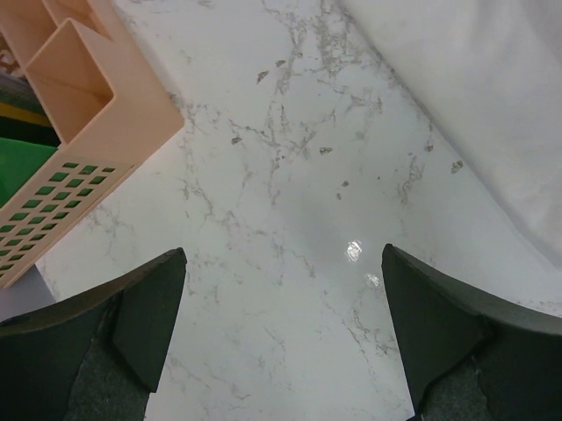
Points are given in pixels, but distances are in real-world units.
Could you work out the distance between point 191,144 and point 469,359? 12.1 inches
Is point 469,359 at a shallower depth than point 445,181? Yes
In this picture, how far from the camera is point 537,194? 9.7 inches
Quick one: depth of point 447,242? 10.5 inches
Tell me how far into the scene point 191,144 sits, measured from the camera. 13.2 inches
